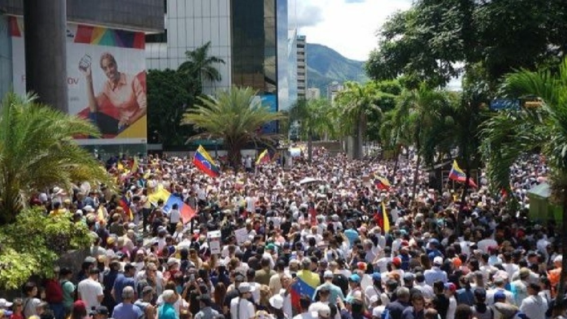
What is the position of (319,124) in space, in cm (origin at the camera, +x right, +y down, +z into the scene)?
(339, -333, 7631)

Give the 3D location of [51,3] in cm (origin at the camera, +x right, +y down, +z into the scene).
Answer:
(-853, -575, 2948)

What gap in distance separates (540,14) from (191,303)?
1653cm

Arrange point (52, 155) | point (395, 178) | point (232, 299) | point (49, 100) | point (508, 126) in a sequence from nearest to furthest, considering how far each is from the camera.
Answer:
point (232, 299)
point (508, 126)
point (52, 155)
point (49, 100)
point (395, 178)

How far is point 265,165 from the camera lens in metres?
46.7

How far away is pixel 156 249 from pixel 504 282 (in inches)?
274

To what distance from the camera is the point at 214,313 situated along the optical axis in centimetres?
952

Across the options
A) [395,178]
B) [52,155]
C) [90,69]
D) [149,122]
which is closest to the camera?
[52,155]

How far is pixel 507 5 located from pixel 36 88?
689 inches

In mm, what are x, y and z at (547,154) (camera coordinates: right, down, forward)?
(3580, -70, 10867)

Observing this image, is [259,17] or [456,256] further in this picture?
[259,17]

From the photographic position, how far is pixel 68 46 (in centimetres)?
4719

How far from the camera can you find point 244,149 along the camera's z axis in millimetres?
66812

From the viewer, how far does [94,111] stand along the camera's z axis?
50094 millimetres

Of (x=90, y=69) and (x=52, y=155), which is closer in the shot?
(x=52, y=155)

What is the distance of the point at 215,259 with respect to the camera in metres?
13.5

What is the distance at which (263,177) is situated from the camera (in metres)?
35.8

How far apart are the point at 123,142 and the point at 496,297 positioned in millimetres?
44263

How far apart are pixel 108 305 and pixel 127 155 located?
39.4 metres

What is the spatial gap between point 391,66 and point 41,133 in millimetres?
16479

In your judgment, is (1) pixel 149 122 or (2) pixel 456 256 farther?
(1) pixel 149 122

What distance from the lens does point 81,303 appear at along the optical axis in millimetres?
8984

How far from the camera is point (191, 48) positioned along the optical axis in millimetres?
73938
